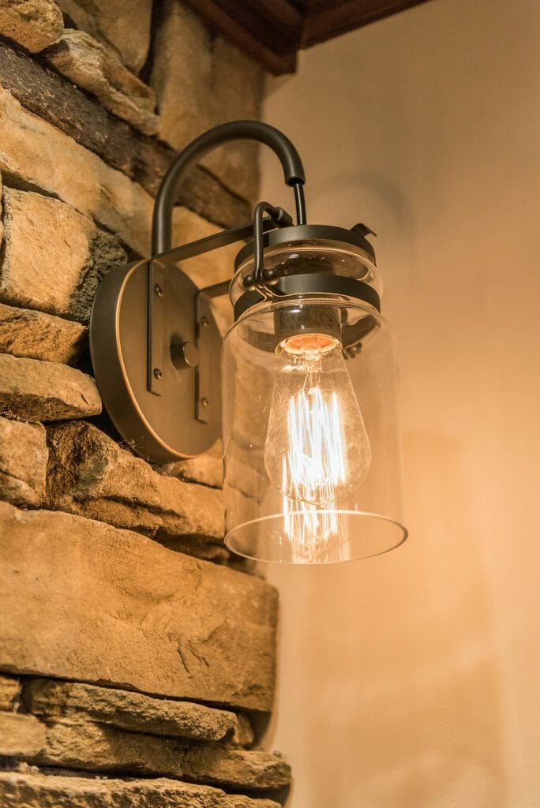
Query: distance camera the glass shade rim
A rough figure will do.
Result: 855 mm
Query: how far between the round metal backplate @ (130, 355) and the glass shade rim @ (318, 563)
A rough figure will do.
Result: 191 mm
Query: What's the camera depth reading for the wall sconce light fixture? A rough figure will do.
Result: 849 mm
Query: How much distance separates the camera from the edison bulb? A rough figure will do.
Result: 815 mm
